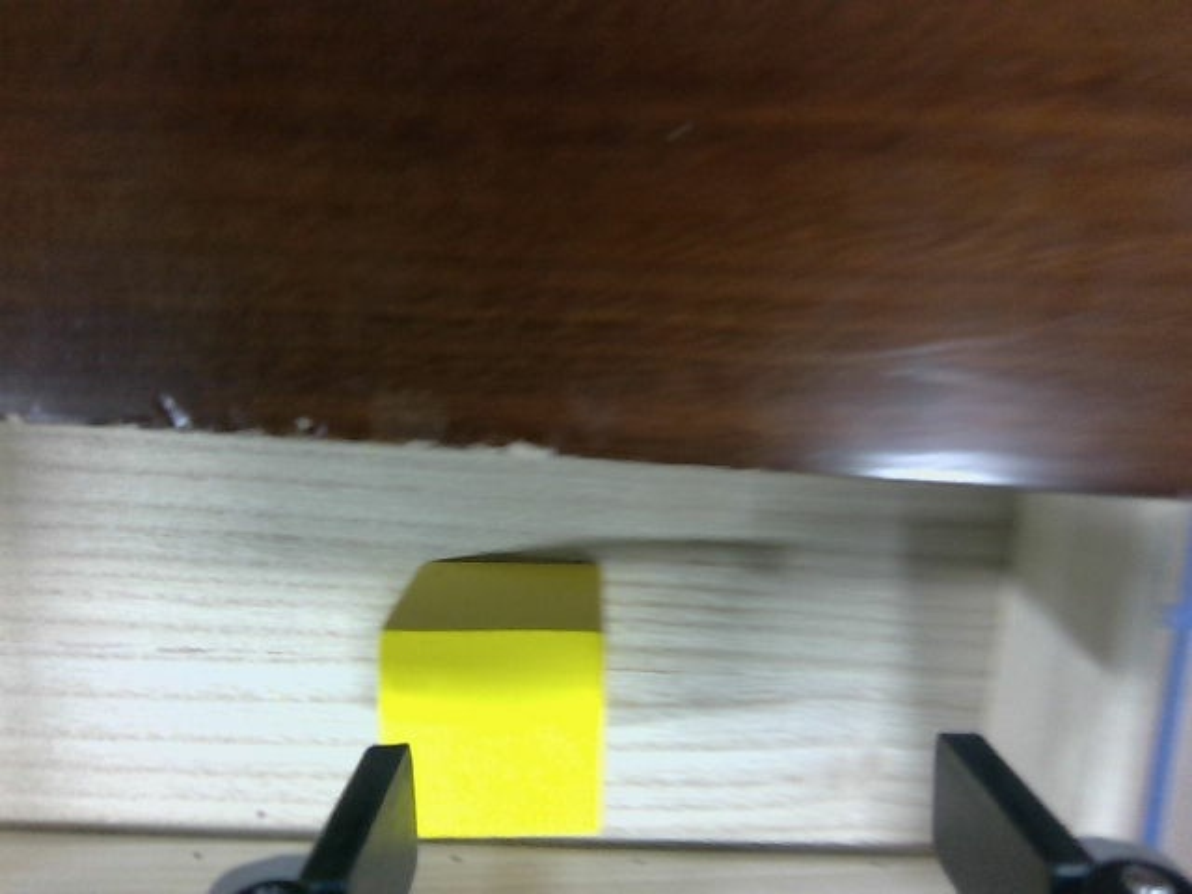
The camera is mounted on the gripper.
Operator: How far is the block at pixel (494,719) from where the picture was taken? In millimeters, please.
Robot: 189 mm
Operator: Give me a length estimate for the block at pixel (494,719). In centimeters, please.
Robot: 7 cm
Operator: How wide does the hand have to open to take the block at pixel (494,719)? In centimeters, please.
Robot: 5 cm
